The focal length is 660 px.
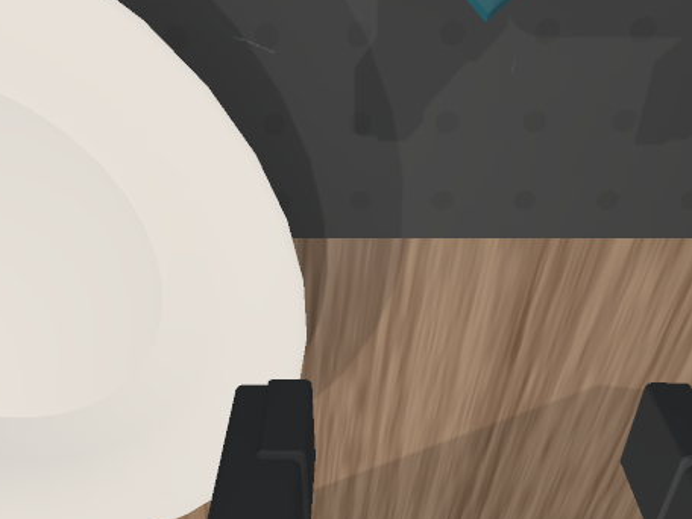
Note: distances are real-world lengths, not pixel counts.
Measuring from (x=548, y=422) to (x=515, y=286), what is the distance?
0.069 meters

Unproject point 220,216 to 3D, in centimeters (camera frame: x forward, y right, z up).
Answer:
(20.0, -3.8, 1.3)

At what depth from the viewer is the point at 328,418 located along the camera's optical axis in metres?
0.268

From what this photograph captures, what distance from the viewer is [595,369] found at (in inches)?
9.79

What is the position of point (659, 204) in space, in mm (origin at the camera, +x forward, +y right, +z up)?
(209, 99, 18)

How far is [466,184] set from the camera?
20.8 cm

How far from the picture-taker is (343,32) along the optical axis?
0.608ft

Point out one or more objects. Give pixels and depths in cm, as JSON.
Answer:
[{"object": "plate", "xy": [44, 245], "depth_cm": 22.2}]

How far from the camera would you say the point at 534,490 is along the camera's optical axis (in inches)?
11.25

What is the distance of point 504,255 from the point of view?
22.4 cm

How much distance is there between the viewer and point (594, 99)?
0.193 m

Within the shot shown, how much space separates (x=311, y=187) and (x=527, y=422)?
0.133 meters

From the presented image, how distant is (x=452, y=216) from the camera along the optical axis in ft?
0.704
